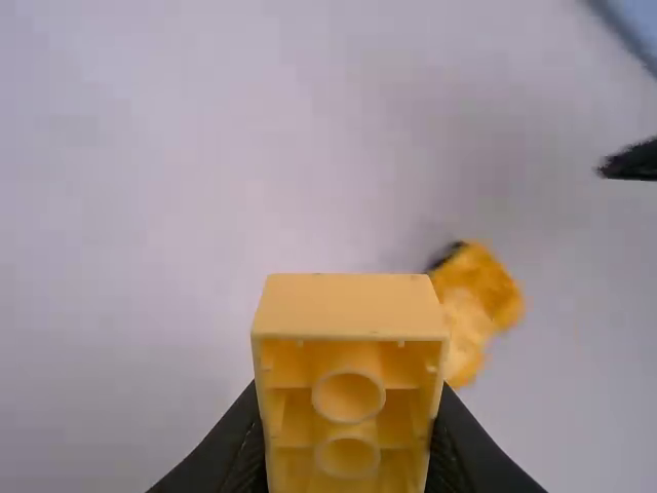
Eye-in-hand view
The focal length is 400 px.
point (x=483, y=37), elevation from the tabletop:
0.0 cm
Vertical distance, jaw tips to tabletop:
13.5 cm
